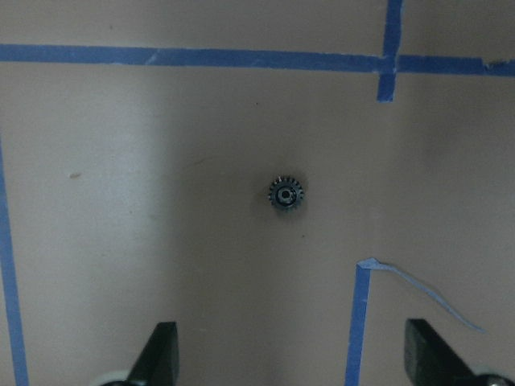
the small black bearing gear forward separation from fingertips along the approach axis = 76 millimeters
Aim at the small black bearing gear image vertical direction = Up
